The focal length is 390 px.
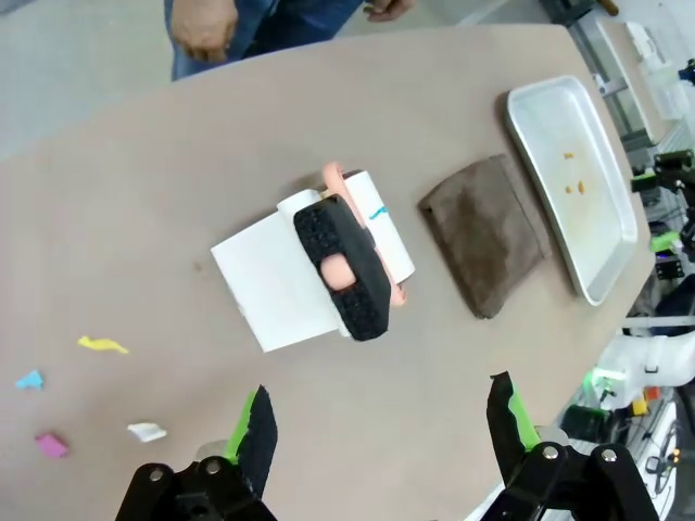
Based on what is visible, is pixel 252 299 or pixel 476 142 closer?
pixel 252 299

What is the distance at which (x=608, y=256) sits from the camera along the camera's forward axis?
61.4 centimetres

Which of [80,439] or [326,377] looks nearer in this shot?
[80,439]

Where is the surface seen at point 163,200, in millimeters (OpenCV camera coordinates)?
(-158, -57, 311)

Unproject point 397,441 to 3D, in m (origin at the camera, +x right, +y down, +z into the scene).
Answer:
(0.053, 0.186, 0.389)

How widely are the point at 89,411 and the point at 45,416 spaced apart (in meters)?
0.04

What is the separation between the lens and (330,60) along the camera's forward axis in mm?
396

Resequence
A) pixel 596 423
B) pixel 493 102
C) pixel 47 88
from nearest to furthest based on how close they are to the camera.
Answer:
pixel 493 102, pixel 596 423, pixel 47 88

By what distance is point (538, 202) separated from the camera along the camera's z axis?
0.53m

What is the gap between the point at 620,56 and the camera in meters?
1.22

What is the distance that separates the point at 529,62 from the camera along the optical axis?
0.57 m

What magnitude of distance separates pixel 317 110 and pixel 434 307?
0.24m

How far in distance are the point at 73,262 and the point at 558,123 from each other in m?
0.71

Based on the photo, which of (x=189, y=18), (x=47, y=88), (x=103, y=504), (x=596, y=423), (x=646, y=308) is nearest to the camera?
(x=103, y=504)

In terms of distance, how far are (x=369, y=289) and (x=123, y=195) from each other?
0.755 feet

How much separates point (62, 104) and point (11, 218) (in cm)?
105.1

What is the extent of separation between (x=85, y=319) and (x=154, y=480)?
25.4 centimetres

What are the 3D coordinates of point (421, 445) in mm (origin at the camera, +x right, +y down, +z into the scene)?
(82, 198, 401)

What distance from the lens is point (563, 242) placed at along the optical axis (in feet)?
1.69

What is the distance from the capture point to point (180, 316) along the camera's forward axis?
0.31m

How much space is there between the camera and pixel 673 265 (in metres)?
1.37

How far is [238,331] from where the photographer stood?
330 mm

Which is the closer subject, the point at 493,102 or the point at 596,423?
the point at 493,102
